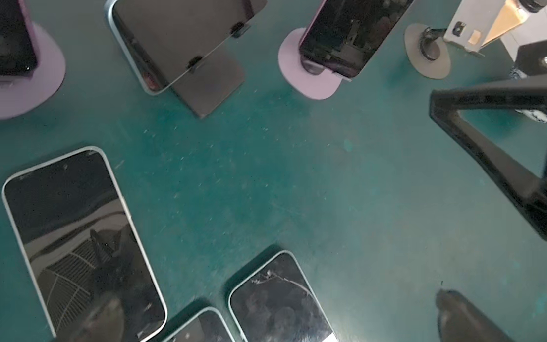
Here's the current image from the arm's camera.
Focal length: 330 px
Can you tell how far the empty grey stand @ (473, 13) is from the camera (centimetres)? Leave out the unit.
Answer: 38.8
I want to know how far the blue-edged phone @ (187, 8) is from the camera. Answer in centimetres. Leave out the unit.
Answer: 23.7
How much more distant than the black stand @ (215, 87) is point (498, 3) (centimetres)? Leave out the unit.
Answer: 5.5
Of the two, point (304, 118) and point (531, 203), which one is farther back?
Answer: point (304, 118)
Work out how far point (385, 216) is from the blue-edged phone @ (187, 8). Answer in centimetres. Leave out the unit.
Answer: 28.8
